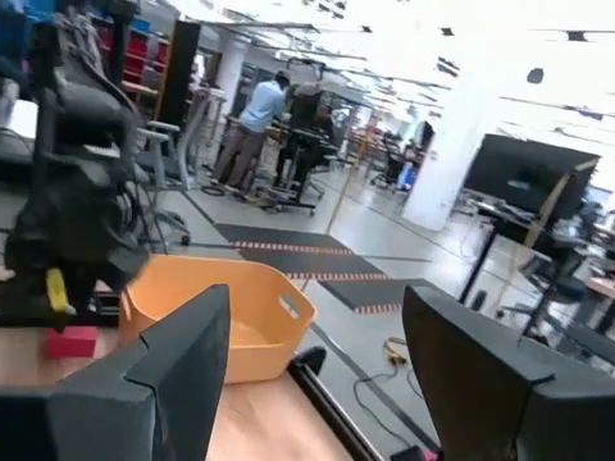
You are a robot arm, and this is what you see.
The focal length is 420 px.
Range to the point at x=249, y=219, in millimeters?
4538 mm

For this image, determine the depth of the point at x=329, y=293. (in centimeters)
336.0 cm

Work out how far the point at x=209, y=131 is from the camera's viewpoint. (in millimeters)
5371 mm

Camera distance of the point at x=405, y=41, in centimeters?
538.3 cm

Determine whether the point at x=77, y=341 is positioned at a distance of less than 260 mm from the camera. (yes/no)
no

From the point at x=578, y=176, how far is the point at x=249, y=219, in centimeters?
299.3 cm

